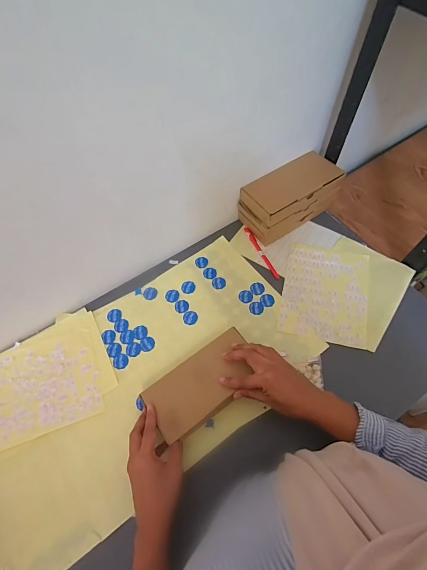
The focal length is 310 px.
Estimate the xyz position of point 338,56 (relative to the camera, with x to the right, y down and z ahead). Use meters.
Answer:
(0.208, -0.380, 0.518)

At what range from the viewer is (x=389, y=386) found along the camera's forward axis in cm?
59.3

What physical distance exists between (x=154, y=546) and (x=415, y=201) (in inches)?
32.89

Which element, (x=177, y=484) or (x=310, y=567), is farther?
(x=177, y=484)

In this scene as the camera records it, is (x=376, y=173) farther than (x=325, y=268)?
Yes

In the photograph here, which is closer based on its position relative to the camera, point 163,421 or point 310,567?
point 310,567

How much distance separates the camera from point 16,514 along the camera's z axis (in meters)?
0.454

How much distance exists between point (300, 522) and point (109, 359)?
1.362 feet

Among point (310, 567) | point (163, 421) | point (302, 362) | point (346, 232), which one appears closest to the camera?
point (310, 567)

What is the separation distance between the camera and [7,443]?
1.610 feet

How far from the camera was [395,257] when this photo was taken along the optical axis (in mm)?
657

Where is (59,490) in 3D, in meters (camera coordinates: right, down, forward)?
(-0.233, 0.311, 0.470)

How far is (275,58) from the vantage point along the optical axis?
0.536 meters

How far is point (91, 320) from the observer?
1.961 ft

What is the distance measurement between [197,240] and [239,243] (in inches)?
3.64

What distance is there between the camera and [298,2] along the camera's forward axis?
0.471m

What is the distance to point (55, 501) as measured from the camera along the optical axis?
463 mm

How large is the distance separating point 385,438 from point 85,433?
440 mm

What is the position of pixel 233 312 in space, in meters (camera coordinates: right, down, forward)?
(0.039, 0.052, 0.603)

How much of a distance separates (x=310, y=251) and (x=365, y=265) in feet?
0.364

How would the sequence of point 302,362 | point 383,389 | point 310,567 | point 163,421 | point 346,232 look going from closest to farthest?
point 310,567 → point 163,421 → point 302,362 → point 383,389 → point 346,232

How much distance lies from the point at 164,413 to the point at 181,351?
11.3cm

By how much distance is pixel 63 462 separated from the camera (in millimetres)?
487
